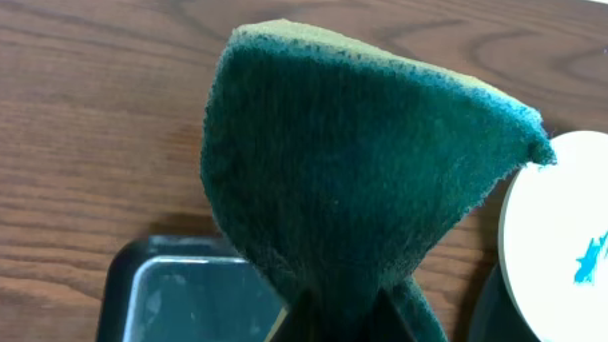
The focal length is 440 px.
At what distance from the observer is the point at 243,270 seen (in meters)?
0.309

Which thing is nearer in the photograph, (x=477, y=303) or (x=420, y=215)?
(x=420, y=215)

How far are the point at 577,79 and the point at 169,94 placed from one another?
406mm

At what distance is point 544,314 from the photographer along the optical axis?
31.0 centimetres

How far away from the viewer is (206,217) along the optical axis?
1.070ft

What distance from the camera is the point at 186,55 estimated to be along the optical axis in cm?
37.2

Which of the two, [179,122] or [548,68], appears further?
[548,68]

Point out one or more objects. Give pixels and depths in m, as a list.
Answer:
- green-yellow sponge (354, 171): 0.077 m
- smeared bluish plate (595, 253): 0.331 m

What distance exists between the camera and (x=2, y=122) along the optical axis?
12.99 inches

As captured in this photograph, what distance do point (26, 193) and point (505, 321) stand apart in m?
0.359

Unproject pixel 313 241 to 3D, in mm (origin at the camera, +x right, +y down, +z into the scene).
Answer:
(2, 13, 84)

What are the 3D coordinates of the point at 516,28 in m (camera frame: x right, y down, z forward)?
(0.229, -0.154, 0.444)

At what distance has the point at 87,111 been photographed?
34.2cm

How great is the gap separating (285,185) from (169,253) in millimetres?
245

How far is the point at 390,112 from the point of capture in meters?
0.073

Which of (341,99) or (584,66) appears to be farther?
(584,66)

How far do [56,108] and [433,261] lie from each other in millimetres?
310

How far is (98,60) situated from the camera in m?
0.359
